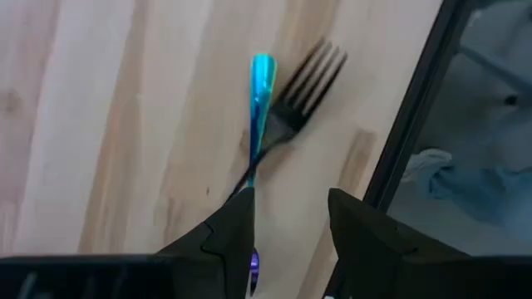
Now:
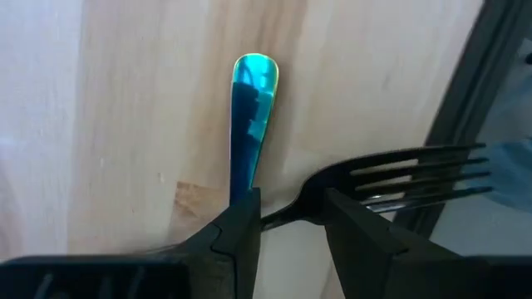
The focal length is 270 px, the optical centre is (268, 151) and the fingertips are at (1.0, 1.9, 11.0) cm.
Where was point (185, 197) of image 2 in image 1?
[246, 141]
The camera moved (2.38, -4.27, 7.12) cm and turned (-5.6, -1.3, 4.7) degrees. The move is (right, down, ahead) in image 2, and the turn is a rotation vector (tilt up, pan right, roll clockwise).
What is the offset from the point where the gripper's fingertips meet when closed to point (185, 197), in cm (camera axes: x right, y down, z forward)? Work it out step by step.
Match in image 1: (246, 141)
Lens distortion: small
Without the rotation = (246, 141) rotated by (5.6, 1.3, -4.7) degrees = (250, 116)
Disparity in y = 116 − 197 = -81 px
Pixels from centre = 116 − 151 = -35 px
Depth = (focal length × move down − pixels from centre × move ahead) ÷ disparity = (270 × (-4.27) − (-35) × 7.12) ÷ (-81) = (-1152.9 − (-249.2)) ÷ (-81) = -903.7 ÷ (-81) = 11.2 cm
Right of the camera = (x − centre x) × depth ÷ focal length = (185 − 268) × 11.2 ÷ 270 = -3.4 cm
Down from the camera = (y − centre y) × depth ÷ focal length = (197 − 151) × 11.2 ÷ 270 = 1.9 cm
Offset = (right, down, depth) − fingertips = (-3.4, 1.9, 11.2) − (1.0, 1.9, 11.0) = (-4.4, 0.0, 0.2) cm
Would the fingertips close on that exact spot? maybe
